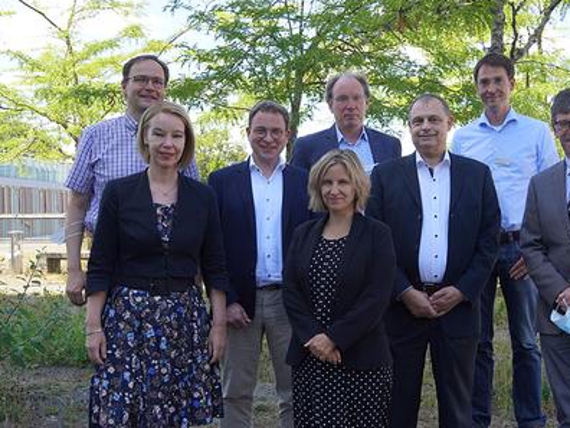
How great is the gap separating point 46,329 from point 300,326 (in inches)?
128

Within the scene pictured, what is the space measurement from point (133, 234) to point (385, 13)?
545cm

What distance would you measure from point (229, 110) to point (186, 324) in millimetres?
9084

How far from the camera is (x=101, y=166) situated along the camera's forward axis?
480cm

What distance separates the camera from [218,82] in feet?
38.5

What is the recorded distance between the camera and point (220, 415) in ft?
13.9

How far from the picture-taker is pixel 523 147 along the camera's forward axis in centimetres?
507

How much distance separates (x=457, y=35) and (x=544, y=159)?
511 centimetres

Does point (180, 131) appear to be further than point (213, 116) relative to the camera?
No

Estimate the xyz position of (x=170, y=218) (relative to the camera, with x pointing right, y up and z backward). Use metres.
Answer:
(-0.53, -0.02, -4.06)

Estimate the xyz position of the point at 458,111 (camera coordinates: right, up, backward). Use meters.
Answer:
(2.04, 1.20, -10.08)

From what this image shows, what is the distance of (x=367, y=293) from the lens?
391cm

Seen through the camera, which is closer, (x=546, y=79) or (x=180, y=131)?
(x=180, y=131)

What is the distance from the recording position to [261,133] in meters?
4.60

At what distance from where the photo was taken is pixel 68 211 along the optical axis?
190 inches

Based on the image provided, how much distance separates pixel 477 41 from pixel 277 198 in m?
7.15

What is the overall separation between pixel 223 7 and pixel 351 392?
903 centimetres

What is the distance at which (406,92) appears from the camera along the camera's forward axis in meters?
10.3

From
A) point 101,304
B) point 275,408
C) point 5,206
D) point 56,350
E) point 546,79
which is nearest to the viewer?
point 101,304

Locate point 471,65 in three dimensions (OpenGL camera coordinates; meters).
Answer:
(2.42, 1.92, -11.20)

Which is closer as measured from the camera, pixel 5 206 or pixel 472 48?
pixel 472 48

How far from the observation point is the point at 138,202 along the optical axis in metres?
4.01

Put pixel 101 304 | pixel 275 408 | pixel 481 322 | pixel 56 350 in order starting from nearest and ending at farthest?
pixel 101 304, pixel 481 322, pixel 275 408, pixel 56 350
